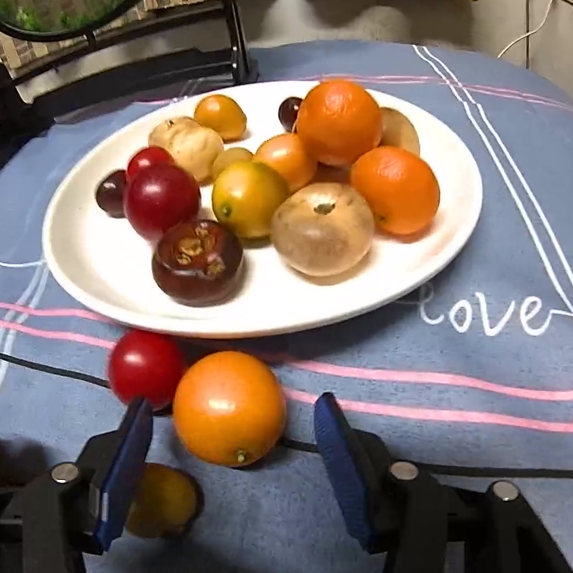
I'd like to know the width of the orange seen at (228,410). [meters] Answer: 0.035 meters
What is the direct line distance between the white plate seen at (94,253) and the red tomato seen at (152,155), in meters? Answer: 0.065 meters
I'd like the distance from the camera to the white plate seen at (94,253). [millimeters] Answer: 191 millimeters
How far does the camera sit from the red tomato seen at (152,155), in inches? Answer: 7.5 inches
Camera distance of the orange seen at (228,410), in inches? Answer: 4.0 inches
